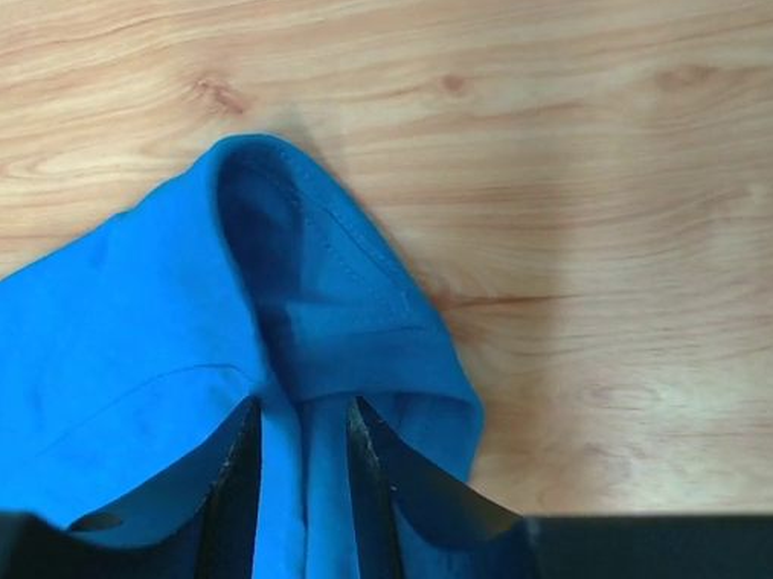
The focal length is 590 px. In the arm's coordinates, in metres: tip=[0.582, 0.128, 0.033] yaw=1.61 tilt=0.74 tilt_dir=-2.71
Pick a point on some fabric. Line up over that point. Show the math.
Fabric: at (52, 392)
Spot straight below the gripper: (309, 408)
Error right in the image ≈ -0.085 m
Error up in the image ≈ -0.004 m
Image right, in the arm's axes = (cos(yaw), sin(yaw)) = (cos(1.61), sin(1.61)) = (-0.039, 0.999)
Image up, in the arm's axes = (-sin(yaw), cos(yaw)) = (-0.999, -0.039)
Move = error right × image right + error up × image up = -0.085 × (-0.039, 0.999) + (-0.004) × (-0.999, -0.039) = (0.007, -0.085) m
New position = tip + move = (0.582, 0.128) + (0.007, -0.085) = (0.589, 0.043) m
Length of the move = √(0.007² + (-0.085)²) = 0.085 m
Already lined up (within 0.02 m)? 0.085 ≥ 0.02, so no
